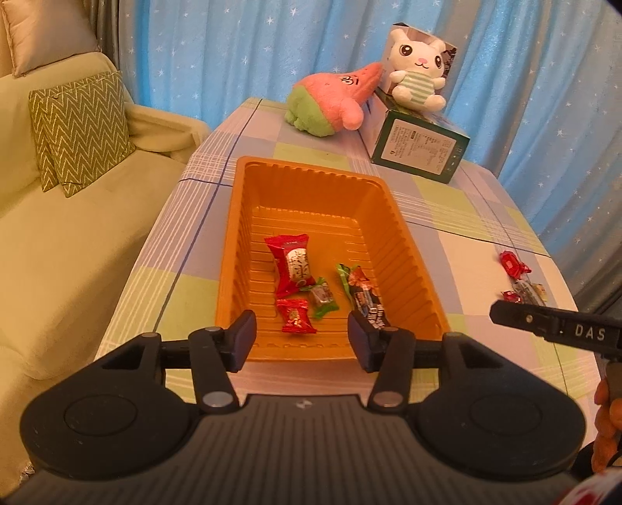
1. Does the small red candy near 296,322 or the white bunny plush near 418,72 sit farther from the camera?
I'd go with the white bunny plush.
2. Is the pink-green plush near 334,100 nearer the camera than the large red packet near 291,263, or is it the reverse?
The large red packet is closer to the camera.
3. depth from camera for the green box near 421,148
The camera is 22 inches from the green box near 421,148.
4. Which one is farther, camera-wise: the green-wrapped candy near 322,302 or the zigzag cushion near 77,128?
Looks like the zigzag cushion.
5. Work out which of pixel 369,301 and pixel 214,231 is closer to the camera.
Pixel 369,301, by the look of it.
